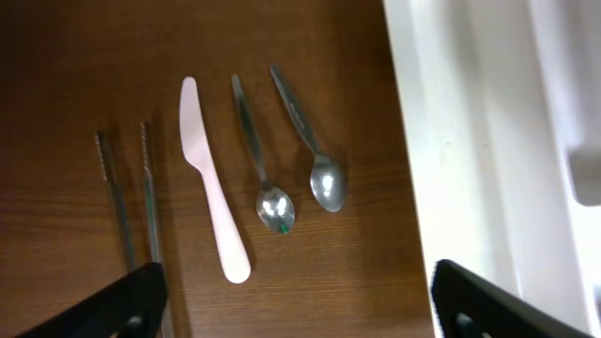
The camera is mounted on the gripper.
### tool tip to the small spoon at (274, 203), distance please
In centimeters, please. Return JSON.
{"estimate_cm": 14.6}

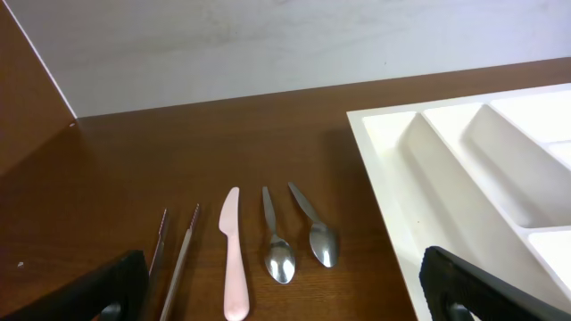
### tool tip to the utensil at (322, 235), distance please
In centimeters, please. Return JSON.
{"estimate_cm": 19.5}

